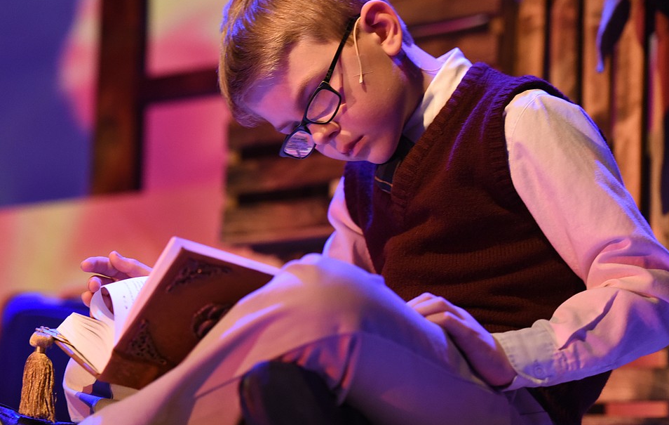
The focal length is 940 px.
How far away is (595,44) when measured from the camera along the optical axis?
2.44m

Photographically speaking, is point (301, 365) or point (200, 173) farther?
point (200, 173)

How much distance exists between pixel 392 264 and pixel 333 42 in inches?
14.8

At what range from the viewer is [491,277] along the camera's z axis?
1.43 metres

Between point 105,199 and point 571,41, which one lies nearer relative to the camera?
point 571,41

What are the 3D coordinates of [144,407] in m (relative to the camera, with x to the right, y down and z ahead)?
(-0.22, 0.22, 1.06)

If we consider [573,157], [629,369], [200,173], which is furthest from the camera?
[200,173]

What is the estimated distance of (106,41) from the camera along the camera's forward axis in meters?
4.27

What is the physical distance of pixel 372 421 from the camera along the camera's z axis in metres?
1.11

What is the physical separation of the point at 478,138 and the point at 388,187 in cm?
22

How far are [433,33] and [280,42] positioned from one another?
52.3 inches

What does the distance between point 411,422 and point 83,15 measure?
3.76 meters

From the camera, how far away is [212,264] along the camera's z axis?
3.59ft

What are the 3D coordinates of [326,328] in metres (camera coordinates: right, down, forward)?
(-0.01, 0.12, 1.01)

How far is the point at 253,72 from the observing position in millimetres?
1494

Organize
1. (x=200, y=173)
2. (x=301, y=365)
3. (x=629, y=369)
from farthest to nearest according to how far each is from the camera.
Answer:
(x=200, y=173), (x=629, y=369), (x=301, y=365)

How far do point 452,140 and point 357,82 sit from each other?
0.58 feet

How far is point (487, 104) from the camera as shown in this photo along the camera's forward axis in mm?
1469

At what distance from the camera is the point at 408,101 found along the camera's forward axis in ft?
5.08

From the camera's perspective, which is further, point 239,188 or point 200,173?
point 200,173

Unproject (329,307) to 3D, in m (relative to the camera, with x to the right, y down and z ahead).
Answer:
(0.00, 0.10, 1.01)

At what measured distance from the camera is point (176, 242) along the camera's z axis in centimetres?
108

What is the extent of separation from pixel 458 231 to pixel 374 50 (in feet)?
1.05
